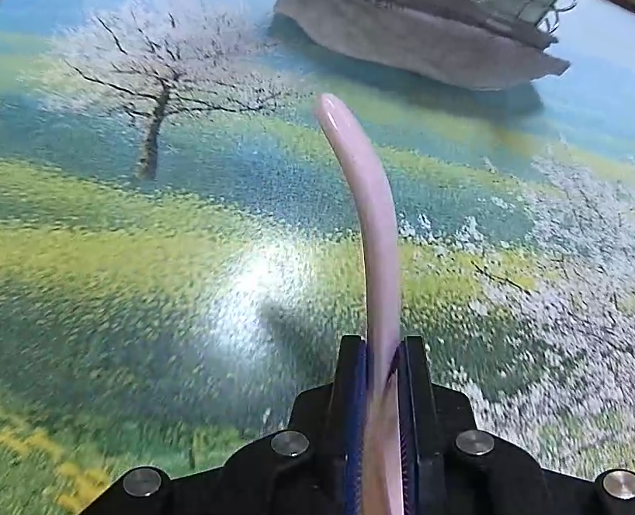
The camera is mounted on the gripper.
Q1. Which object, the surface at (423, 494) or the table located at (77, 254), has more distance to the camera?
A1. the table located at (77, 254)

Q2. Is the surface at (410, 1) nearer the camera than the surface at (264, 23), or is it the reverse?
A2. the surface at (410, 1)

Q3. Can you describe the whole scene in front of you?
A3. A long, pale pink, curved piece with a rounded tip is between two black gripper jaws at the bottom of the view. Behind it is a shiny surface printed with a landscape of blossoming trees, green and yellow grass and blue areas. A greyish object with a ragged outline is partly visible at the top.

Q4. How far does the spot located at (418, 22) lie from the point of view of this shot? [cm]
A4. 19.9 cm

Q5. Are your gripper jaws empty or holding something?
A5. Holding something

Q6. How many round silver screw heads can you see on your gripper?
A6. There are four round silver screw heads in view.

